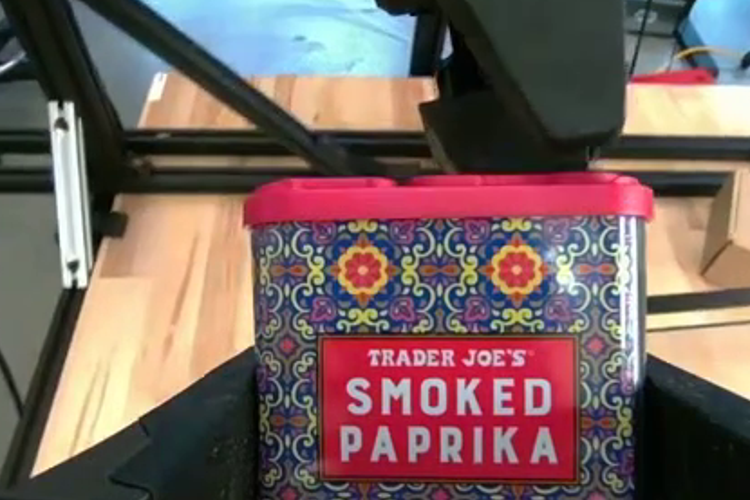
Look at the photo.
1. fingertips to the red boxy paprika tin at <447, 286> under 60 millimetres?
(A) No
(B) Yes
(B) Yes
